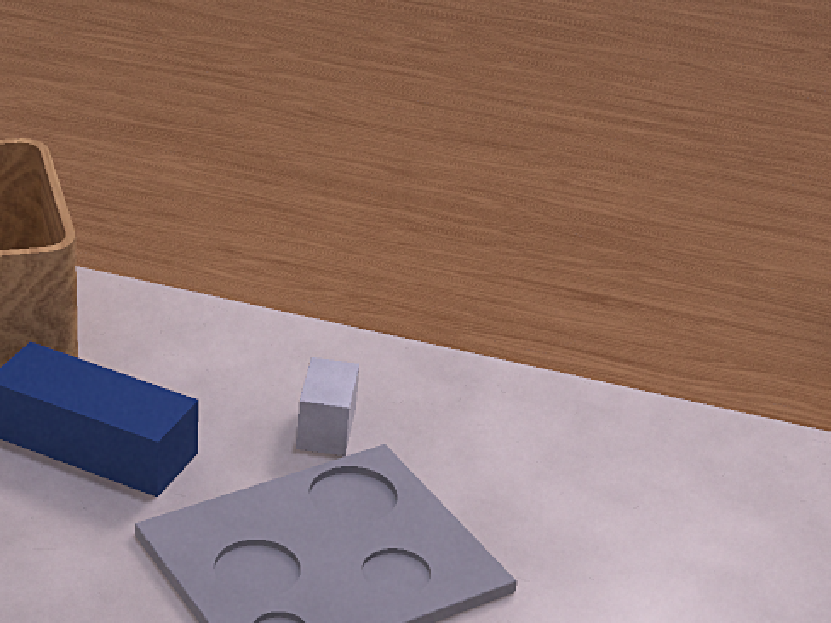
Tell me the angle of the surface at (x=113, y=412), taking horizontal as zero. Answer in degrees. 0 degrees
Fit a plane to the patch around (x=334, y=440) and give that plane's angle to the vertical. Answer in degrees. 0 degrees
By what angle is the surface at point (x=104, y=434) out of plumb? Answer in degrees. 0 degrees
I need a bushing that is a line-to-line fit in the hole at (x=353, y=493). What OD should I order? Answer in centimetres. 4.8cm
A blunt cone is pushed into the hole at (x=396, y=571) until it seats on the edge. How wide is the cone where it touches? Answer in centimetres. 3.6cm
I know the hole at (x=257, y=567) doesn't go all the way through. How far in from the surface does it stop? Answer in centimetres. 0.4cm
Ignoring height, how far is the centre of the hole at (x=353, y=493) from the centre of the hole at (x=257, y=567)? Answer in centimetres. 8.0cm
